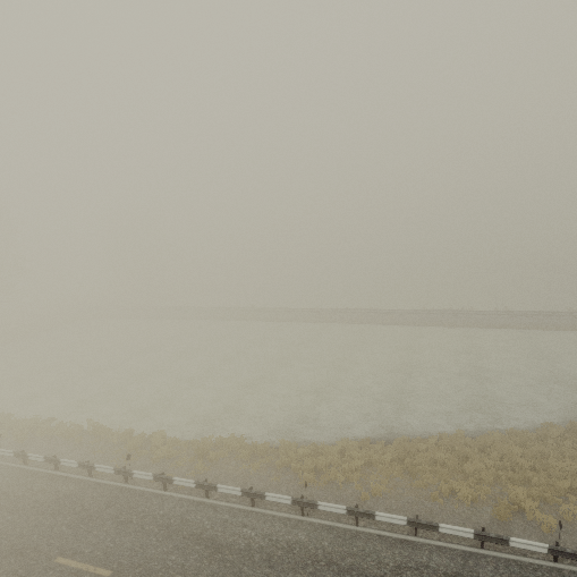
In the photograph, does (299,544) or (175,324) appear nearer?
(299,544)

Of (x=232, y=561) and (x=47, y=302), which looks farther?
(x=47, y=302)

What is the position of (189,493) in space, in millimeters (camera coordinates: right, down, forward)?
(-4021, 8503, 14986)

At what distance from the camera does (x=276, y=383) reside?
27.1 meters

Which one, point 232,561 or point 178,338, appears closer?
point 232,561

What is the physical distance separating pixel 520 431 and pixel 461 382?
7.36 meters

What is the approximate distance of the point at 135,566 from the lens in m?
11.5

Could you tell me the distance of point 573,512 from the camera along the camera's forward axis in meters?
12.0

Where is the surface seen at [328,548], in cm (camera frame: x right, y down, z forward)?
(131, 844, 1143)

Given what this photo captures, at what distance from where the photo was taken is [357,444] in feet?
55.9

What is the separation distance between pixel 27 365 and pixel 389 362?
111ft

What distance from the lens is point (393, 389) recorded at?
79.2 ft

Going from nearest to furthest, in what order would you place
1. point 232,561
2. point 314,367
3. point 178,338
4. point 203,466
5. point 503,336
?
point 232,561
point 203,466
point 314,367
point 503,336
point 178,338

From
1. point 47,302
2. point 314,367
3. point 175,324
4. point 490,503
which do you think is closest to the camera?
point 490,503

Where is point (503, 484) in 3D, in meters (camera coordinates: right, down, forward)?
(8.67, 7.91, 13.77)

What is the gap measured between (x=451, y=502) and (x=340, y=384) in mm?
12952

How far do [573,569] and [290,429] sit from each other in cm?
1310

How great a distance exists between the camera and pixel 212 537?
12325mm
